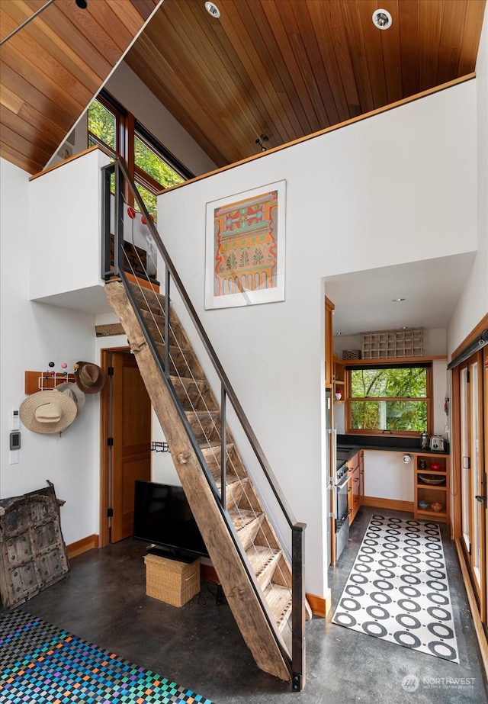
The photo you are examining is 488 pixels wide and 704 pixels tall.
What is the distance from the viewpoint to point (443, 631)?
251cm

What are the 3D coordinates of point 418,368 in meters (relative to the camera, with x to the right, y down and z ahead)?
(2.54, 0.24, 5.36)

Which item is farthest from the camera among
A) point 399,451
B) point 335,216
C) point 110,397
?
point 399,451

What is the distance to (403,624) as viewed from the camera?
2.61 meters

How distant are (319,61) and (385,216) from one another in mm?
1942

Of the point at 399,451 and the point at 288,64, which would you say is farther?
the point at 399,451

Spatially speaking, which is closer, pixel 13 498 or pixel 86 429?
pixel 13 498

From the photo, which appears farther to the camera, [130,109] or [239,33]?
[130,109]

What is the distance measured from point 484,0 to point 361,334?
157 inches

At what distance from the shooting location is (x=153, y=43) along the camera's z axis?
3742 mm

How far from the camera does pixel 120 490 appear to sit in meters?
4.14

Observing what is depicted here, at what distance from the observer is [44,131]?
3.23 meters

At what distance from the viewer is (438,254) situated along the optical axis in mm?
2416

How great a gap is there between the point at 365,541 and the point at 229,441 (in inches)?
85.2

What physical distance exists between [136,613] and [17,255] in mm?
3131

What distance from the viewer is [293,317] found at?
2.92 meters

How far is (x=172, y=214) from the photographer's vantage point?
3654 mm

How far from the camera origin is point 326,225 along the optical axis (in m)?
2.82

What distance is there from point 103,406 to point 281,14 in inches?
156

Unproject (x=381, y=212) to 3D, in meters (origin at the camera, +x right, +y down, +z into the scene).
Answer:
(0.98, -0.99, 2.62)

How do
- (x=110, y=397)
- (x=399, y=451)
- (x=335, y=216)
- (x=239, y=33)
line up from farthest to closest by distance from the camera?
1. (x=399, y=451)
2. (x=110, y=397)
3. (x=239, y=33)
4. (x=335, y=216)

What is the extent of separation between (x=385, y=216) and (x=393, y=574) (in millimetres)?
3060

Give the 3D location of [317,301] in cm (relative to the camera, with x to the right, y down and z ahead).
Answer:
(57, -39, 284)
